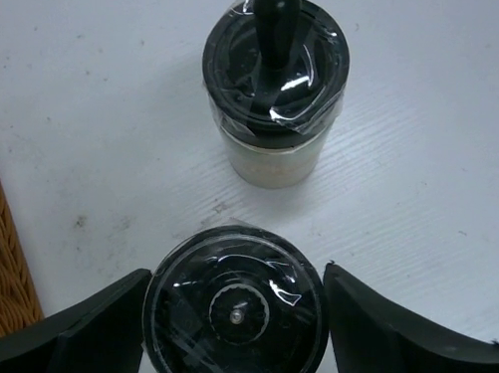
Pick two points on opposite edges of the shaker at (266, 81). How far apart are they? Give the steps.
True span ≈ 6.3 cm
Opposite edges: (203, 54), (337, 113)
Span in the image = √((337 − 203)² + (113 − 54)²) = 146 px
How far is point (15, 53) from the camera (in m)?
0.29
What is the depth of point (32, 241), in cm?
27.1
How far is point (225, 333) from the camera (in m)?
0.13
